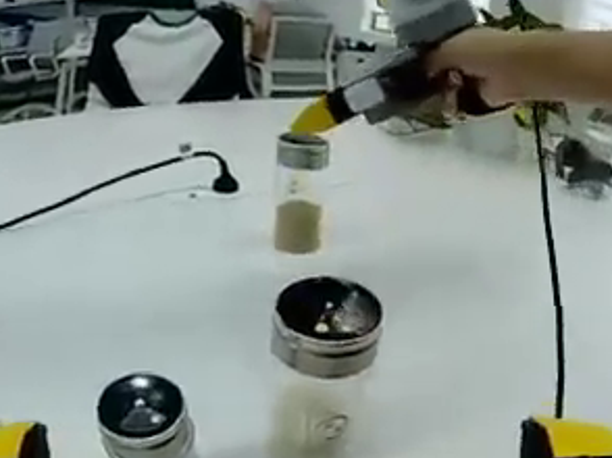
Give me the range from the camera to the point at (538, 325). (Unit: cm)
I'd say 39.7 cm.
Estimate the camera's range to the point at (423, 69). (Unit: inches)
That's 12.2 in.
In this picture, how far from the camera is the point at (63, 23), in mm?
Depth: 3469 mm.
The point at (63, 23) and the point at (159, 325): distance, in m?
Around 4.365 m.
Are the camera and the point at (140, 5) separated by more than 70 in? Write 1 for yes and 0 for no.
1
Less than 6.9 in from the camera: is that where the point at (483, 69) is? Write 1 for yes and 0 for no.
0
